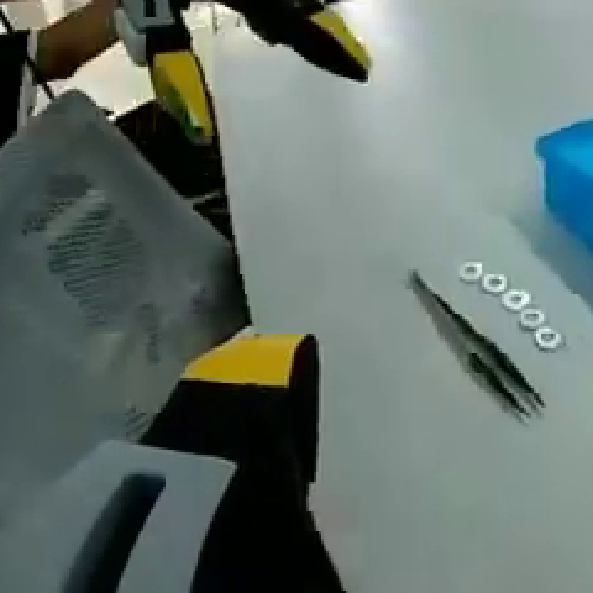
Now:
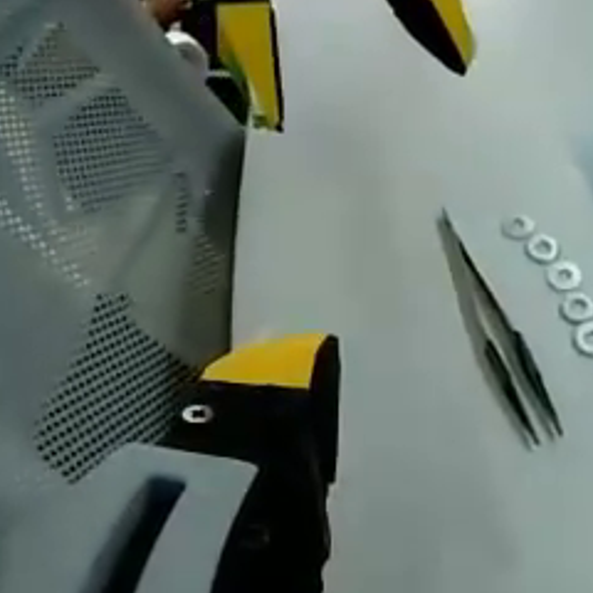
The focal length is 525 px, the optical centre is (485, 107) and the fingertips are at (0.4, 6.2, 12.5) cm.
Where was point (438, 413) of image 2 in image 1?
[442, 415]
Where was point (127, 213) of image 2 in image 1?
[153, 321]
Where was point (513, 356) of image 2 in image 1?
[493, 360]
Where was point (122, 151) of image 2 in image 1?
[142, 270]
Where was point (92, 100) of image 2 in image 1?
[114, 231]
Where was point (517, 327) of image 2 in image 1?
[492, 341]
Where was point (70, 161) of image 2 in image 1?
[103, 283]
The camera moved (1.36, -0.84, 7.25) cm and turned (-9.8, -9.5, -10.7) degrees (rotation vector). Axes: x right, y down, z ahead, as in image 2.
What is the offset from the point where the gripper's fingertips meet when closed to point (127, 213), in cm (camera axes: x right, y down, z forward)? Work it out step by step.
Match in image 1: (153, 321)
Lens distortion: too large to triangulate
Estimated depth ~ 20.3 cm
Right of the camera ~ -17.0 cm
Down from the camera ~ 5.0 cm
Offset = (right, down, depth) - fingertips = (-17.0, 5.0, 20.3) - (0.4, 6.2, 12.5) = (-17.4, -1.2, 7.8) cm
Would the fingertips close on that exact spot? no
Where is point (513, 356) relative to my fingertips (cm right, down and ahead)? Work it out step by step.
Match in image 1: (493, 360)
Lens distortion: too large to triangulate
Estimated depth ~ 19.3 cm
Right of the camera ~ 1.1 cm
Down from the camera ~ 9.9 cm
Offset = (right, down, depth) - fingertips = (1.1, 9.9, 19.3) - (0.4, 6.2, 12.5) = (0.7, 3.7, 6.8) cm
Would the fingertips close on that exact spot? no
